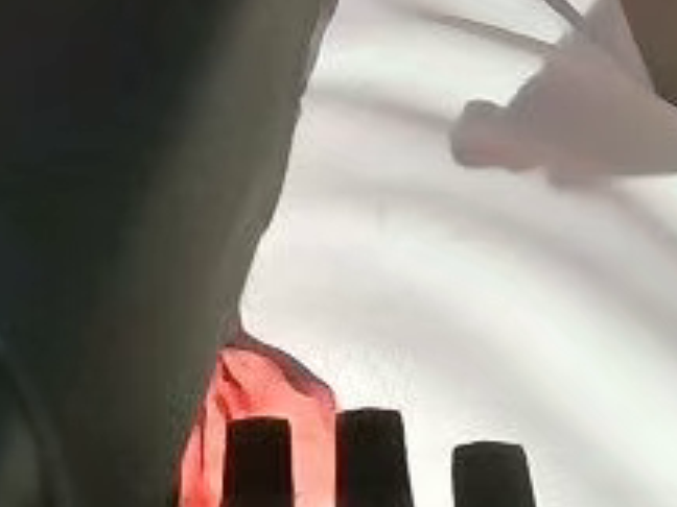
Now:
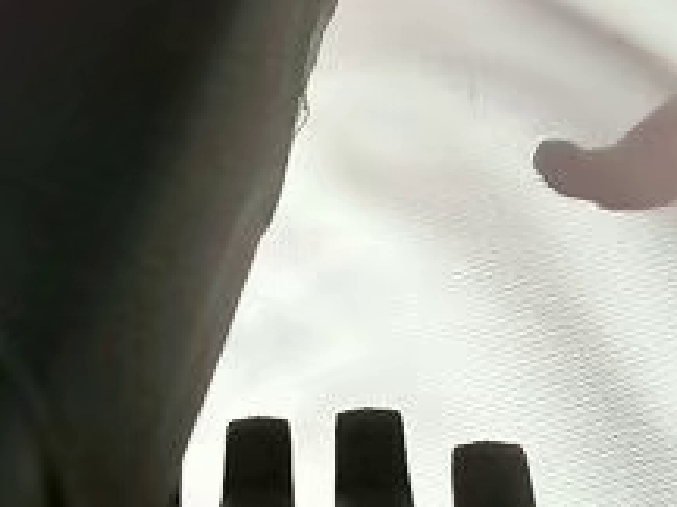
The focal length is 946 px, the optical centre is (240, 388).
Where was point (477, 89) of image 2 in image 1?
[383, 214]
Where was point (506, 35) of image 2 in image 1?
[395, 159]
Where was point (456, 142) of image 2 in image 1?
[376, 270]
